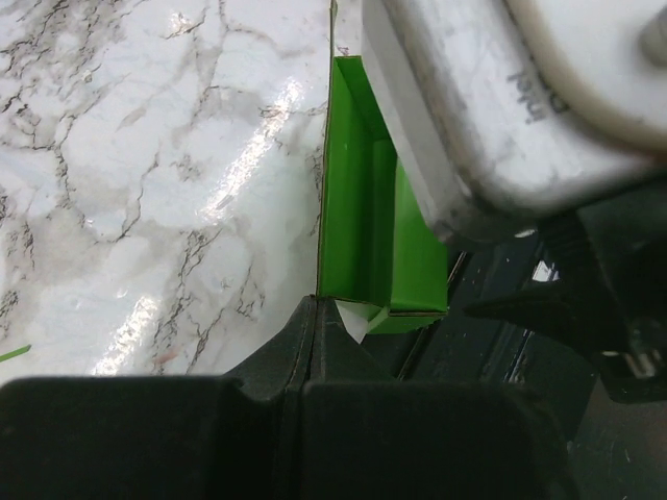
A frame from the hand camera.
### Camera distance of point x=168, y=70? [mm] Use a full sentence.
The distance between the lens and point x=168, y=70 is 240 mm.

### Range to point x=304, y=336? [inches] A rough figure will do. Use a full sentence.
Relative to the camera, point x=304, y=336 sits at a depth of 4 in.

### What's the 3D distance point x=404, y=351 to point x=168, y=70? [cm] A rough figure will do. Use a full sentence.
Taking depth into account, point x=404, y=351 and point x=168, y=70 are 22 cm apart.

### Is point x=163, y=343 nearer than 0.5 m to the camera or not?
yes

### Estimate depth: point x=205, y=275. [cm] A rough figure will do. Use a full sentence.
Along the camera's viewing axis, point x=205, y=275 is 23 cm out.

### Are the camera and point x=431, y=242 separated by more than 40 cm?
no

